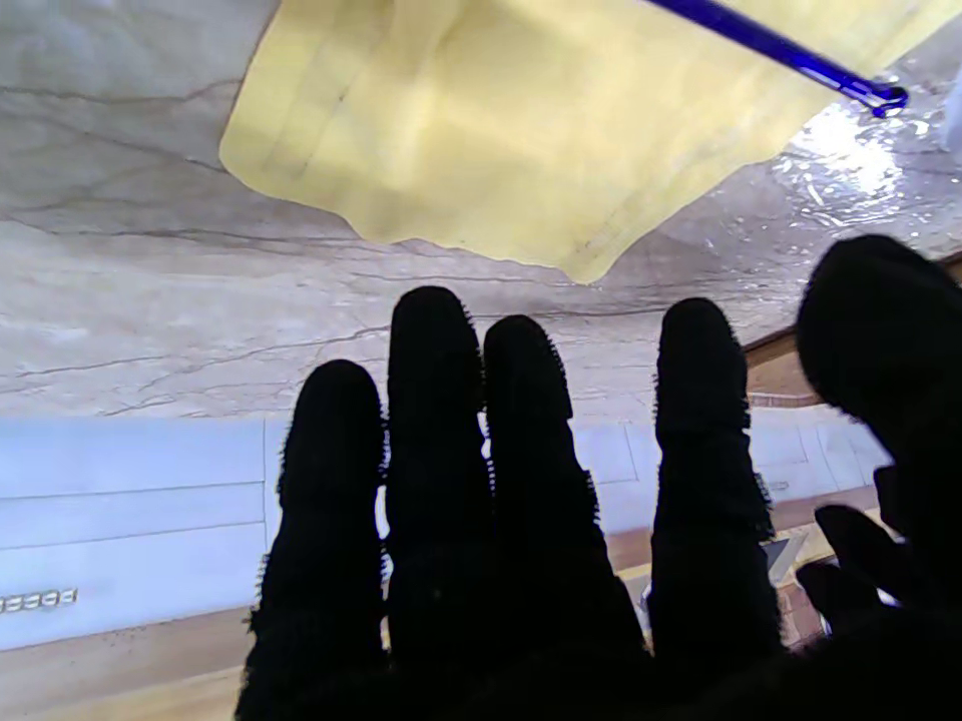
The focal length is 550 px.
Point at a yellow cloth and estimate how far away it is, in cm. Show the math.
Location: (504, 128)
Opposite edges: (249, 69), (738, 166)
Size in pixels = √((738 − 249)² + (166 − 69)²) = 499 px
Real size ≈ 14.3 cm
Distance from the camera = focal length × real size ÷ size in pixels = 550 × 14.3 ÷ 499 = 15.8 cm
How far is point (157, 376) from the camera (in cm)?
27.0
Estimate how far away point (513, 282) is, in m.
0.238
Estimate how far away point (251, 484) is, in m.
0.361
